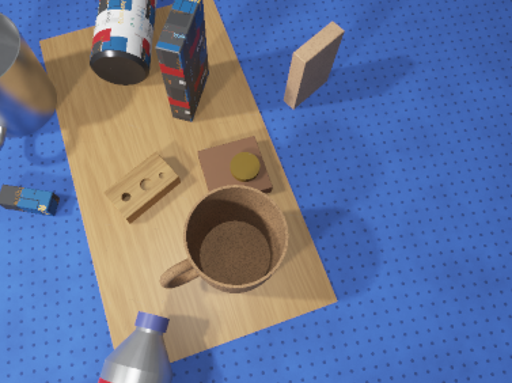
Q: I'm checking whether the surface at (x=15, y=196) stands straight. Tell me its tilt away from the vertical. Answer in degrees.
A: 90 deg
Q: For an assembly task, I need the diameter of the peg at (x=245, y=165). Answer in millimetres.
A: 32mm
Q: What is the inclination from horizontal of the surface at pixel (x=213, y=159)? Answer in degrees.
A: 0 deg
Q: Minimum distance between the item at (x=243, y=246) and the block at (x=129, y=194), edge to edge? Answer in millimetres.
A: 59mm
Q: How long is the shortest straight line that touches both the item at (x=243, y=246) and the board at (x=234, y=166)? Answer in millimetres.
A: 15mm
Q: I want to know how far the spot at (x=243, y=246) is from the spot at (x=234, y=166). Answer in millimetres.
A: 85mm
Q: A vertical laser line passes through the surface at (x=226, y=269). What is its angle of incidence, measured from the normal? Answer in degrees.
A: 0 deg
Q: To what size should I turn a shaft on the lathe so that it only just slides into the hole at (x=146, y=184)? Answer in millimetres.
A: 14mm
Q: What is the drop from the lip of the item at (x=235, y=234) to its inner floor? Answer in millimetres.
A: 92mm
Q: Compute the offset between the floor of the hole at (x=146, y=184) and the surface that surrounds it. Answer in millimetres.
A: 5mm
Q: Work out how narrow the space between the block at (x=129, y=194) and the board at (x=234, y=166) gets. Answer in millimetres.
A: 26mm
